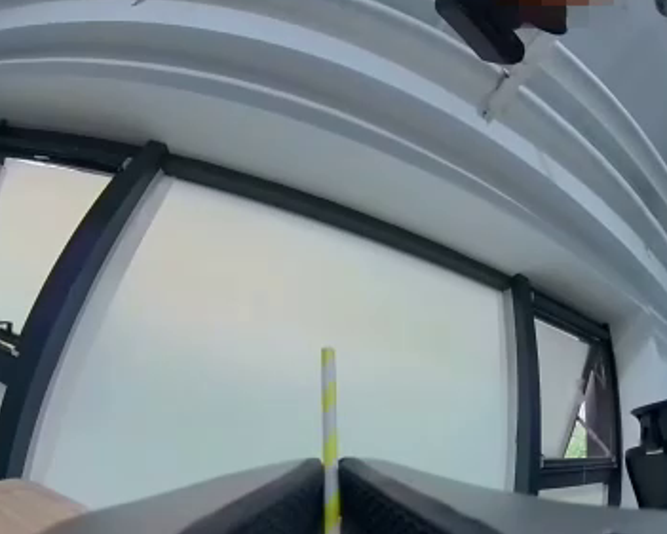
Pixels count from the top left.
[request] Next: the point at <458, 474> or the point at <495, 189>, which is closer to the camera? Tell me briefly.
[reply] The point at <458, 474> is closer.
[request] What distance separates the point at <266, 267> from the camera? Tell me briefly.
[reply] Roughly 35.9 in.
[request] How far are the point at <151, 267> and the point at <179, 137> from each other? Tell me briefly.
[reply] 18.0 in or so.
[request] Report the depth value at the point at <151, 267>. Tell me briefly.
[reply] Close to 31.2 in.
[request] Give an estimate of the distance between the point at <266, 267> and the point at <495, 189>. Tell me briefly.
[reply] roughly 34.7 in
